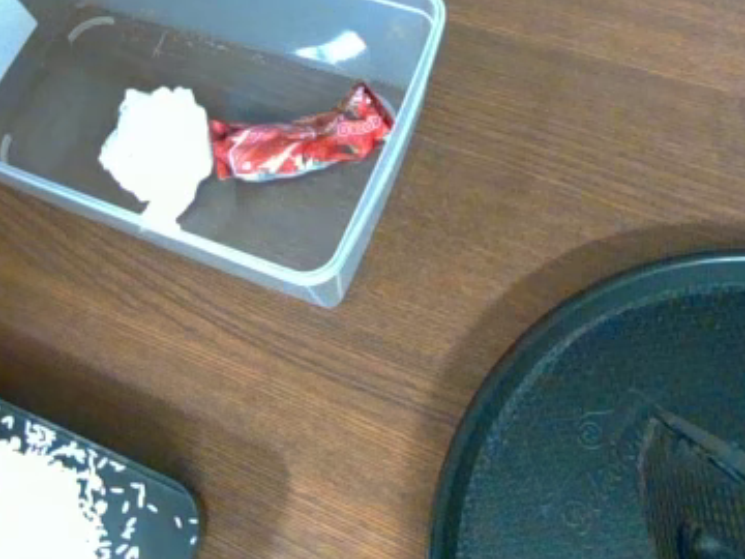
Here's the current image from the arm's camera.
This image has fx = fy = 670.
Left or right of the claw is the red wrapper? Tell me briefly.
Left, no doubt.
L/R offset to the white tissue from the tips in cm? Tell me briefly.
From here, 10.6 cm left.
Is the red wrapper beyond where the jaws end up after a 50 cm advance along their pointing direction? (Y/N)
N
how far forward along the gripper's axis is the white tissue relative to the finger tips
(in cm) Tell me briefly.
Roughly 34.3 cm.
